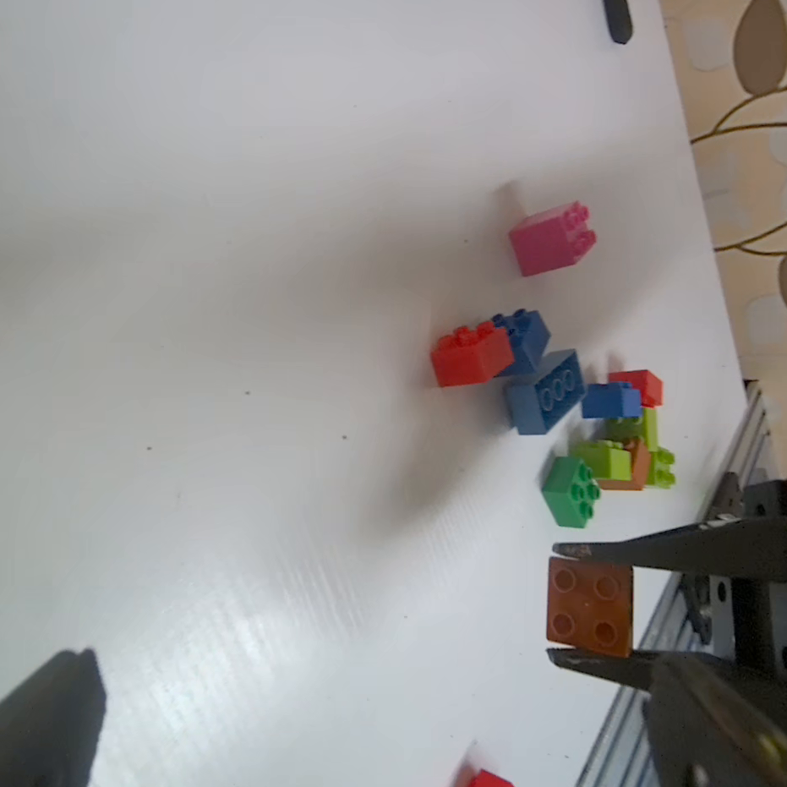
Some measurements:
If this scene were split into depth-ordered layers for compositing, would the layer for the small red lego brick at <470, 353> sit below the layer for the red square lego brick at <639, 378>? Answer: no
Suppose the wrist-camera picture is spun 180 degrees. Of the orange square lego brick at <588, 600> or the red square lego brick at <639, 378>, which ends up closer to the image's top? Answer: the orange square lego brick
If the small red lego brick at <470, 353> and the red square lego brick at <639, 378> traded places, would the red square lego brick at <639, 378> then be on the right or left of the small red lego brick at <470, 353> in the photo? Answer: left
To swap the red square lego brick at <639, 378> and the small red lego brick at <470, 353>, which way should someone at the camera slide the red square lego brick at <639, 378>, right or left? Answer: left
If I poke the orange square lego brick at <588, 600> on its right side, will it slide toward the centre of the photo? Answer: yes
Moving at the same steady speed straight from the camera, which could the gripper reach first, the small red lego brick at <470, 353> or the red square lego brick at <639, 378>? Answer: the small red lego brick
